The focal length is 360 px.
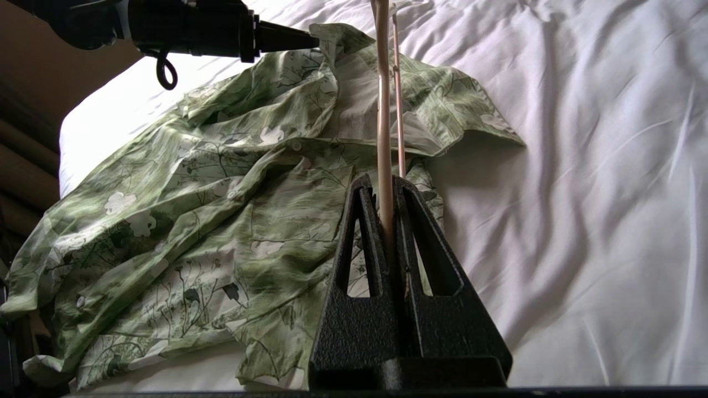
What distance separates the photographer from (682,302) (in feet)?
0.732

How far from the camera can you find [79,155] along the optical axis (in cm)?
64.4

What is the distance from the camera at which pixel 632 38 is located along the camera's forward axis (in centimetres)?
36.6

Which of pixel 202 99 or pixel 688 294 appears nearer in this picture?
pixel 688 294

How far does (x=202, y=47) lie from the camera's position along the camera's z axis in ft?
1.292

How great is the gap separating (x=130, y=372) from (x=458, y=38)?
21.16 inches

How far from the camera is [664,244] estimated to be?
24.6cm

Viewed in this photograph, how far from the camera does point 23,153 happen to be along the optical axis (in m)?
1.285

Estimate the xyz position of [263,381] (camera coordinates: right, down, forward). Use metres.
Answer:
(-0.071, 0.141, 0.275)

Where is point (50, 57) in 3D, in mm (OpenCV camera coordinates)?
(-1104, -520, 1272)

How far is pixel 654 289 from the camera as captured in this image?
9.17 inches

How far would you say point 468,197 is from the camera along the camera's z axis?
0.323m

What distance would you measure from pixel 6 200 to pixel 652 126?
182.3cm

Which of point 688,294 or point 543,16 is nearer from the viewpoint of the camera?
point 688,294

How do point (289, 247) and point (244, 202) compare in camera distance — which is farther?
point (244, 202)

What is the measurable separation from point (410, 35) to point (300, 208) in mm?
320

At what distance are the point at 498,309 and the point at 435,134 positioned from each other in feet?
0.625

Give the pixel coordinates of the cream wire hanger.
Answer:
[384, 109]
